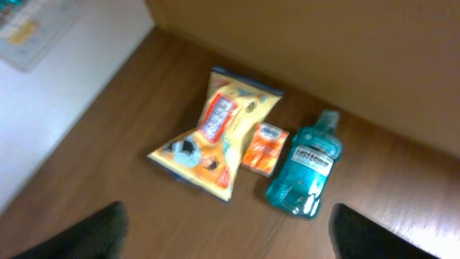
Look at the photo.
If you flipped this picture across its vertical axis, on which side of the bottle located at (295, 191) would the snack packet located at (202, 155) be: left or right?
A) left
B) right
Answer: B
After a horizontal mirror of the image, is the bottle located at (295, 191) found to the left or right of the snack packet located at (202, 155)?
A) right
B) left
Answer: B
